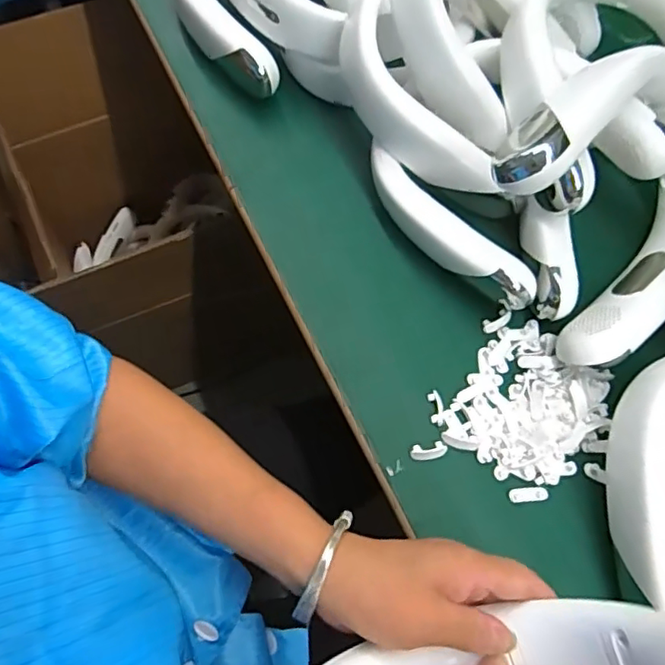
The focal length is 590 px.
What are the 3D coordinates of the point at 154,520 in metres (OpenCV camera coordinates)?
(-0.136, 0.144, 0.442)

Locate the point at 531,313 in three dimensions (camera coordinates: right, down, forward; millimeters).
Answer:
(162, -16, 486)

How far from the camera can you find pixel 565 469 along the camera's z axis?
447 mm

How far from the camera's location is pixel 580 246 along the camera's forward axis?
516mm

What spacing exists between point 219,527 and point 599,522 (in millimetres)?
281

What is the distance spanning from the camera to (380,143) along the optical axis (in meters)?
0.50

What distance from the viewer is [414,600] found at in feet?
0.96

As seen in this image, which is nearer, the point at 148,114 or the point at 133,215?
the point at 148,114

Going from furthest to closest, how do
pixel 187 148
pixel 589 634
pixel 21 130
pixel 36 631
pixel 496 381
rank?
pixel 187 148
pixel 21 130
pixel 496 381
pixel 589 634
pixel 36 631

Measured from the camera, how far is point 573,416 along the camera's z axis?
45.4 cm

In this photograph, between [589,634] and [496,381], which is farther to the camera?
[496,381]

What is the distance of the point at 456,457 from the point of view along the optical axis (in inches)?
17.63

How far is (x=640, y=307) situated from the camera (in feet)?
1.50

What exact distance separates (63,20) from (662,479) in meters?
0.94

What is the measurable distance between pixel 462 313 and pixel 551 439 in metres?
0.12

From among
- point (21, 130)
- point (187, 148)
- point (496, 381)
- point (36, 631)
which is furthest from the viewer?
point (187, 148)

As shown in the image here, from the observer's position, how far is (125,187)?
1.13 metres

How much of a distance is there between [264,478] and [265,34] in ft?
1.29

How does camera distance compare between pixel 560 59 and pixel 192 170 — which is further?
pixel 192 170

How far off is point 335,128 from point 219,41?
127mm

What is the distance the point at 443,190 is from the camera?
50.4 centimetres

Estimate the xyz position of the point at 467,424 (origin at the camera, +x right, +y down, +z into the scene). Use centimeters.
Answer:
(10.3, 7.1, 45.2)

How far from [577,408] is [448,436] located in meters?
0.10
